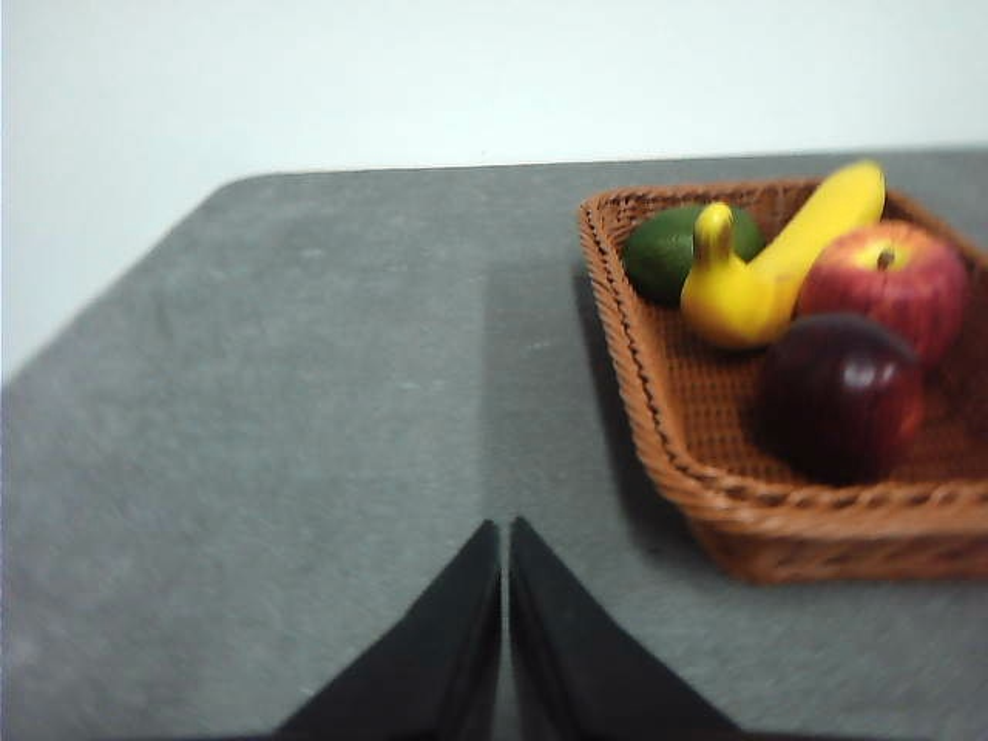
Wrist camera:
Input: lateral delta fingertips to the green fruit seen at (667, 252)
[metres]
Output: right 0.090
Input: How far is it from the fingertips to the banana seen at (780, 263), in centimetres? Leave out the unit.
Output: 28.6
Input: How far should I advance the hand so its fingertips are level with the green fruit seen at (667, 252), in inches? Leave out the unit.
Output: 11.4
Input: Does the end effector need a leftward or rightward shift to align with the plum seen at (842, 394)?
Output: right
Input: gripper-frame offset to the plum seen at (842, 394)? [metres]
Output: right 0.125, then down 0.029, then forward 0.139
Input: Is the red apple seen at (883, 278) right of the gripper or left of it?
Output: right
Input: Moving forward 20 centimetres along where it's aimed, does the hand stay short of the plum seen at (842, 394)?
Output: Nope
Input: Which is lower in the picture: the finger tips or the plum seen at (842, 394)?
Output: The finger tips
